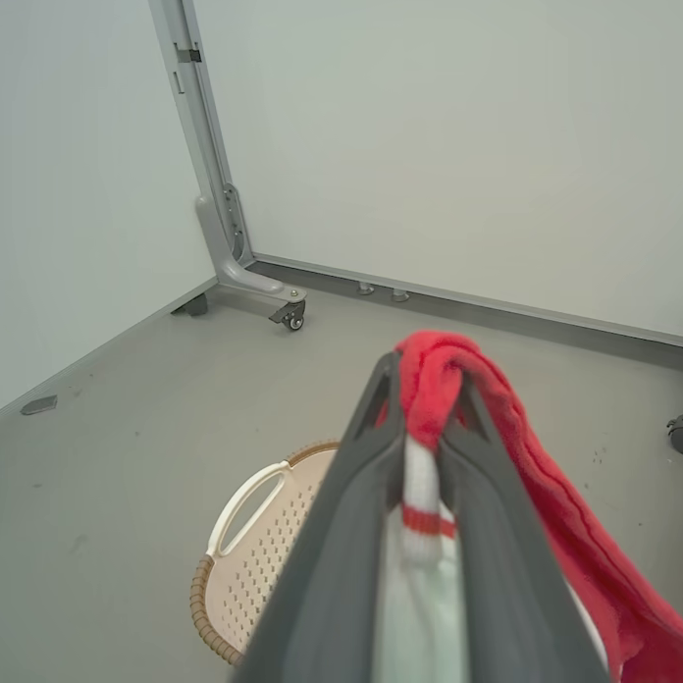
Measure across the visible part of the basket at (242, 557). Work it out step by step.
True size ≈ 18.3 cm
Edge pixels: (204, 641), (290, 455)
Size in pixels = √((290 - 204)² + (641 - 455)²) = 205 px
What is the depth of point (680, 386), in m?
0.804
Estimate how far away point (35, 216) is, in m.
0.688
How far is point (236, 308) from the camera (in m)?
1.089
